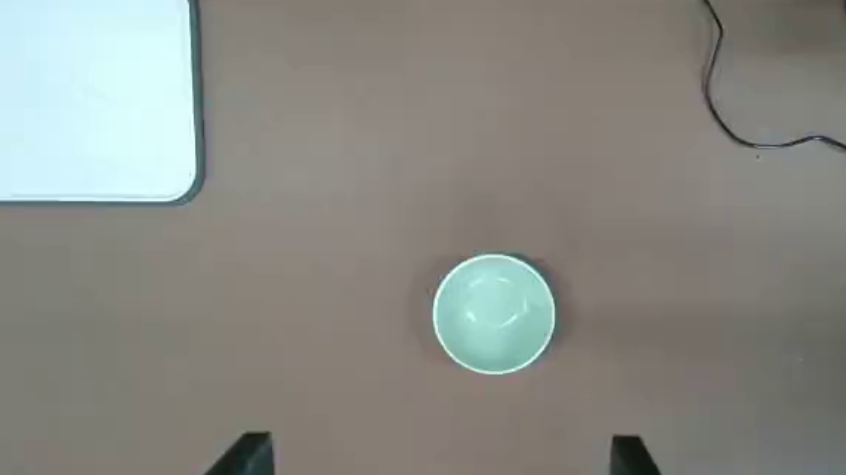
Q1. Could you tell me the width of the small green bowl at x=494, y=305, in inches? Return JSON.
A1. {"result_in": 4.9}

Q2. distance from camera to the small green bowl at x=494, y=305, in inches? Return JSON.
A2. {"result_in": 23.9}

